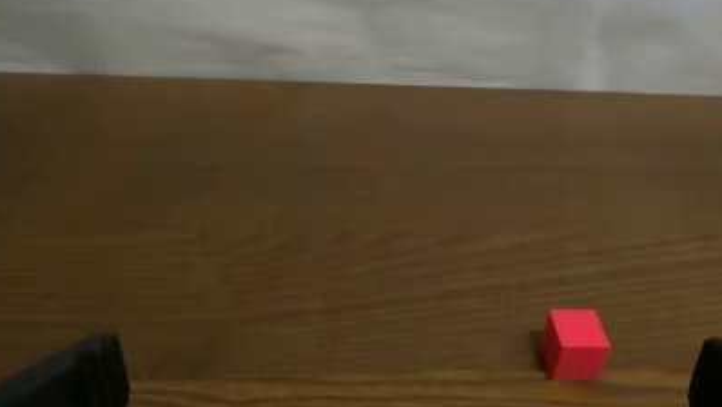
<question>is the small red cube at pixel (577, 346) less than 4.7 centimetres across
Yes or no?</question>
<answer>Yes.</answer>
<question>Centring the small red cube at pixel (577, 346) horizontally in the frame: does it need to travel right or left?</question>
<answer>left</answer>
